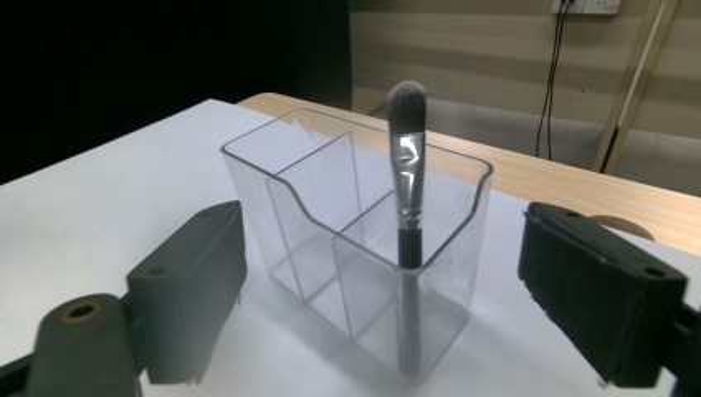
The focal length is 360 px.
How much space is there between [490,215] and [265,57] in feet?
2.936

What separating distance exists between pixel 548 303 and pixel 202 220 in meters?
0.085

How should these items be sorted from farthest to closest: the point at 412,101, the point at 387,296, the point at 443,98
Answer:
the point at 443,98
the point at 412,101
the point at 387,296

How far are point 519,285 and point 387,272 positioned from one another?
0.406 ft

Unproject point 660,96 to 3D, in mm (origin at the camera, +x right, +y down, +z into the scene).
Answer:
(908, -295, 1042)

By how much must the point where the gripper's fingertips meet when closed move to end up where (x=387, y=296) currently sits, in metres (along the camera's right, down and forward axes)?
(0.006, 0.033, 0.032)

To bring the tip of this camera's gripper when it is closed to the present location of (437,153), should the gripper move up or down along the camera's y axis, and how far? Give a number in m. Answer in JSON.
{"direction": "up", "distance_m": 0.027}

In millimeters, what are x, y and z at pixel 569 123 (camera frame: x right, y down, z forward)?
(767, -259, 1244)

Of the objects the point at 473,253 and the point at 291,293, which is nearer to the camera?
the point at 473,253

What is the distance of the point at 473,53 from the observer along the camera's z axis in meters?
1.285

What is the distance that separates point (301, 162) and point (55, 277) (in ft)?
0.773

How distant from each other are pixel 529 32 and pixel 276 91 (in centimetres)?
82.7

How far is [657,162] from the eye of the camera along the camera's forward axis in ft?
3.789

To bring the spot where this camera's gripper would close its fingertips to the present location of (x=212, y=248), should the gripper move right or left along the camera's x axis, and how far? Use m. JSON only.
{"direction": "left", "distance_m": 0.038}

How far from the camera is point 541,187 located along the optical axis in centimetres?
32.5

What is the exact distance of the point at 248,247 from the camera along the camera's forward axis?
278 millimetres

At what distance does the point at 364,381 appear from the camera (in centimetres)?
18.3

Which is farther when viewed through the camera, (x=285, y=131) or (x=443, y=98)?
(x=443, y=98)

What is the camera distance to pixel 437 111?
5.597 ft

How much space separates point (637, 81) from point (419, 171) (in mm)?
1244

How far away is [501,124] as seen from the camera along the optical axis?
4.912 feet

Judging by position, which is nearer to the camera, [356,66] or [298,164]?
[298,164]

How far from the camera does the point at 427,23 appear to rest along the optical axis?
4.350 ft

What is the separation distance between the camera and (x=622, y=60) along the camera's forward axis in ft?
3.430

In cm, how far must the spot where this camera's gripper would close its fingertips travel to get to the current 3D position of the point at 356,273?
4.8

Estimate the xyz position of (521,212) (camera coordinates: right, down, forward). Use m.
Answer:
(0.129, 0.011, 0.268)

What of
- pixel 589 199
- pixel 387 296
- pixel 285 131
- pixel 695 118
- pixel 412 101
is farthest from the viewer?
pixel 695 118
